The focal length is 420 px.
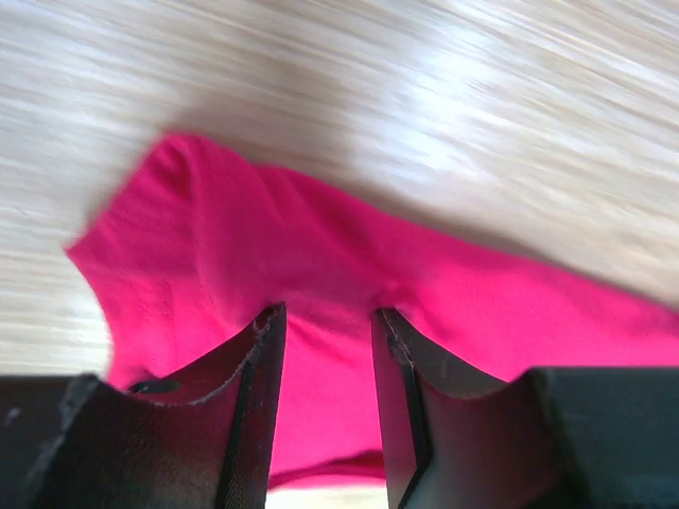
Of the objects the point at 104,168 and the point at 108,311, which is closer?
the point at 104,168

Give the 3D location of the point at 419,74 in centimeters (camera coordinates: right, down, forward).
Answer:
(2.0, -4.7, 10.6)

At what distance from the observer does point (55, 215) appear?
0.119m

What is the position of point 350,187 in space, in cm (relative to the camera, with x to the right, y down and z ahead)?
(0.3, -2.1, 12.7)

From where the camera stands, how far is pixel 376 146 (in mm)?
119

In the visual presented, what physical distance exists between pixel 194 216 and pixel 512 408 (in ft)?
0.342

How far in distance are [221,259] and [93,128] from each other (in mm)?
49

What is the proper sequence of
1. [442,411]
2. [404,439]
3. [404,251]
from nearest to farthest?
[442,411]
[404,439]
[404,251]

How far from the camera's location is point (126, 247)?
127 millimetres

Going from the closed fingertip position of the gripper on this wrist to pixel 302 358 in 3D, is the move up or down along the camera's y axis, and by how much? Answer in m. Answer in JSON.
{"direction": "down", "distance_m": 0.025}

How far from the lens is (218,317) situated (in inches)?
5.83

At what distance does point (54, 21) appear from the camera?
0.286ft

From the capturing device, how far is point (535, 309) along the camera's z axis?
0.170 meters

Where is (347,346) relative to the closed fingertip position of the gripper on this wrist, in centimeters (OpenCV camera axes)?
(0.6, 1.8, 2.0)

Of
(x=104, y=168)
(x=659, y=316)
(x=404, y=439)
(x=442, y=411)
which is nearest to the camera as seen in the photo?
(x=442, y=411)

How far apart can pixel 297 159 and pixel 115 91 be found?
4.7 centimetres

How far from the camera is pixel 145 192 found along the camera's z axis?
0.116 m

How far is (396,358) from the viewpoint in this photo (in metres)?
0.091

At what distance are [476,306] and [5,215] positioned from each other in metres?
0.159

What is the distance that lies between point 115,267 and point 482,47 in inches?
4.86

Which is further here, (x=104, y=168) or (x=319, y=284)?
(x=319, y=284)

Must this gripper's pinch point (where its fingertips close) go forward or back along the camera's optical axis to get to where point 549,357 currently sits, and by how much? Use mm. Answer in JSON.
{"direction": "forward", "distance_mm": 41}

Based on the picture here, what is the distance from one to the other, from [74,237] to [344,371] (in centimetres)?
11.5

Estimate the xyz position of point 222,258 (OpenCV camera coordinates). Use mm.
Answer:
(-37, 0, 130)

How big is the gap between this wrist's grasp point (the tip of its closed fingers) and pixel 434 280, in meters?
0.039

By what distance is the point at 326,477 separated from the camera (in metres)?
0.244

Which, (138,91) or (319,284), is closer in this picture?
(138,91)
